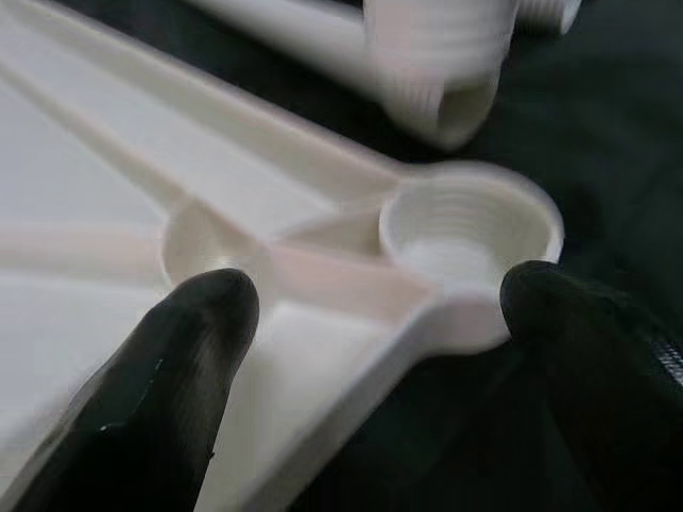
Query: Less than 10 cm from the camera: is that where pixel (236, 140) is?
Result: no
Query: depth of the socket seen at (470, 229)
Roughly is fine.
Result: ~14 cm
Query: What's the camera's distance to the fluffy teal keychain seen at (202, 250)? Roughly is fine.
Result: no fluffy teal keychain visible
